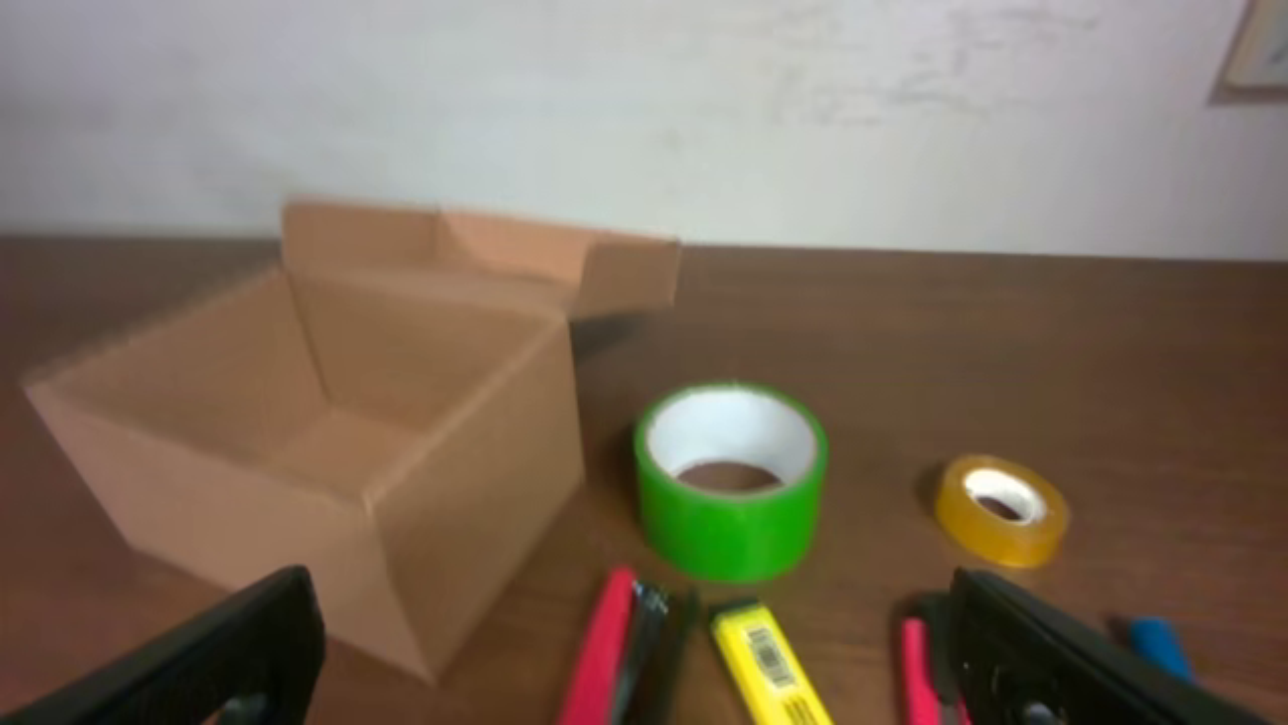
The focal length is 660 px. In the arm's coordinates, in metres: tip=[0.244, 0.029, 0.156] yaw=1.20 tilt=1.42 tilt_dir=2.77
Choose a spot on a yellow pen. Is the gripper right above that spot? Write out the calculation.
Yellow pen: pixel (775, 687)
Where the gripper would land: below the image
Error right in the image ~ 0.044 m
Error up in the image ~ 0.074 m
Image right, in the arm's axes = (cos(yaw), sin(yaw)) = (cos(1.20), sin(1.20)) = (0.362, 0.932)
Image up, in the arm's axes = (-sin(yaw), cos(yaw)) = (-0.932, 0.362)
Move = error right * image right + error up * image up = 0.044 * (0.362, 0.932) + 0.074 * (-0.932, 0.362) = (-0.053, 0.068) m
Target = tip + move = (0.244, 0.029) + (-0.053, 0.068) = (0.191, 0.097) m
Distance to move = sqrt((-0.053)**2 + 0.068**2) = 0.086 m
Lined up (within 0.02 m)? 0.086 >= 0.02, so no
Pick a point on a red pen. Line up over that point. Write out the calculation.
Red pen: pixel (596, 655)
Where the gripper would land: below the image
Error right in the image ~ -0.022 m
Error up in the image ~ 0.087 m
Image right, in the arm's axes = (cos(yaw), sin(yaw)) = (cos(1.20), sin(1.20)) = (0.362, 0.932)
Image up, in the arm's axes = (-sin(yaw), cos(yaw)) = (-0.932, 0.362)
Move = error right * image right + error up * image up = -0.022 * (0.362, 0.932) + 0.087 * (-0.932, 0.362) = (-0.089, 0.011) m
Target = tip + move = (0.244, 0.029) + (-0.089, 0.011) = (0.155, 0.040) m
Distance to move = sqrt((-0.089)**2 + 0.011**2) = 0.090 m
Lined up already (within 0.02 m)? 0.090 >= 0.02, so no
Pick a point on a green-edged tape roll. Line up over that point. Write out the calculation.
Green-edged tape roll: pixel (735, 536)
Where the gripper would land: below the image
Error right in the image ~ 0.035 m
Error up in the image ~ 0.133 m
Image right, in the arm's axes = (cos(yaw), sin(yaw)) = (cos(1.20), sin(1.20)) = (0.362, 0.932)
Image up, in the arm's axes = (-sin(yaw), cos(yaw)) = (-0.932, 0.362)
Move = error right * image right + error up * image up = 0.035 * (0.362, 0.932) + 0.133 * (-0.932, 0.362) = (-0.111, 0.081) m
Target = tip + move = (0.244, 0.029) + (-0.111, 0.081) = (0.133, 0.110) m
Distance to move = sqrt((-0.111)**2 + 0.081**2) = 0.137 m
Lined up already (within 0.02 m)? 0.137 >= 0.02, so no
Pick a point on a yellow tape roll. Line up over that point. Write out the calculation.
Yellow tape roll: pixel (999, 506)
Where the gripper would land: below the image
Error right in the image ~ 0.171 m
Error up in the image ~ 0.170 m
Image right, in the arm's axes = (cos(yaw), sin(yaw)) = (cos(1.20), sin(1.20)) = (0.362, 0.932)
Image up, in the arm's axes = (-sin(yaw), cos(yaw)) = (-0.932, 0.362)
Move = error right * image right + error up * image up = 0.171 * (0.362, 0.932) + 0.170 * (-0.932, 0.362) = (-0.097, 0.221) m
Target = tip + move = (0.244, 0.029) + (-0.097, 0.221) = (0.147, 0.250) m
Distance to move = sqrt((-0.097)**2 + 0.221**2) = 0.241 m
Lined up already (within 0.02 m)? 0.241 >= 0.02, so no
